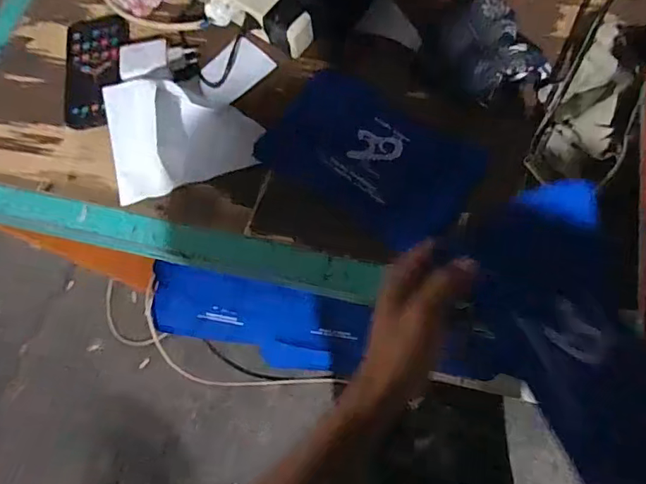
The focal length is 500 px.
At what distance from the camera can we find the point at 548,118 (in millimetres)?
565

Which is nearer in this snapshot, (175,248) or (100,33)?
(175,248)

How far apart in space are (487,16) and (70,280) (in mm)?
1369

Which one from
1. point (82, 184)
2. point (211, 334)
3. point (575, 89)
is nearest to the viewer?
point (575, 89)

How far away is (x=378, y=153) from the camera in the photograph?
0.62m

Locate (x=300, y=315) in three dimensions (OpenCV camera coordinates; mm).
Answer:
(-47, 170, 1188)

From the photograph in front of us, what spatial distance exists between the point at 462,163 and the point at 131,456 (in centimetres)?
121.5

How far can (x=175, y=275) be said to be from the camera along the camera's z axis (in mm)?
1208

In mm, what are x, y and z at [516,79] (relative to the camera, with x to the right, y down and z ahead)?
(239, -200, 590)

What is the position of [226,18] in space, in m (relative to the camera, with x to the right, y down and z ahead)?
(-0.123, -0.294, 0.663)

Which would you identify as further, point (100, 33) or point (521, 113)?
point (100, 33)

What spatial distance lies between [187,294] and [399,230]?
0.76 m

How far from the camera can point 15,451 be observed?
1427 millimetres

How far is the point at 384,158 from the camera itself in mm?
614

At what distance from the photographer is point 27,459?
141.0 cm

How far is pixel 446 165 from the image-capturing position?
1.961ft

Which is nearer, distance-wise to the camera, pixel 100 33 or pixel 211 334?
pixel 100 33

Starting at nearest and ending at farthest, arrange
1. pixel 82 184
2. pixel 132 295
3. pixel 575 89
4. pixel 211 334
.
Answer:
pixel 575 89, pixel 82 184, pixel 211 334, pixel 132 295

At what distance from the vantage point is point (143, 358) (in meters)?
1.42

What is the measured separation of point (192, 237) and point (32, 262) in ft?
3.77

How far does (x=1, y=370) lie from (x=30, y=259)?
31.0 cm

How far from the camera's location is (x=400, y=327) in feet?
1.13

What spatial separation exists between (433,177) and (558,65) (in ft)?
0.78
